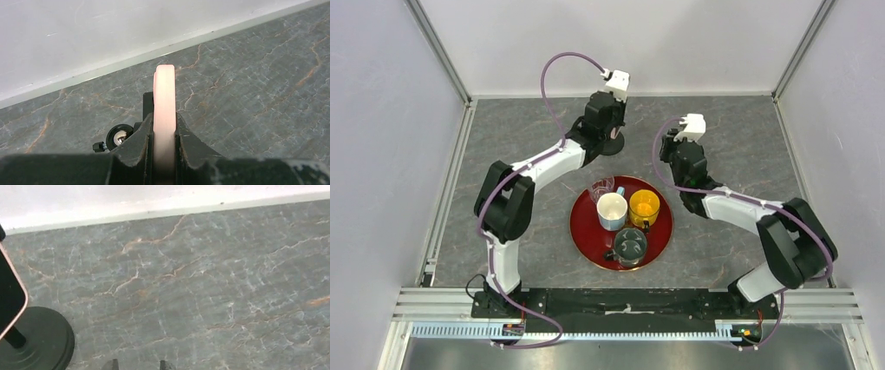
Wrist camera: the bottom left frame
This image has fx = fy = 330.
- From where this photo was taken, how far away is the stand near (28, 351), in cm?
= 35.8
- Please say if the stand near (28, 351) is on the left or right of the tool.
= left
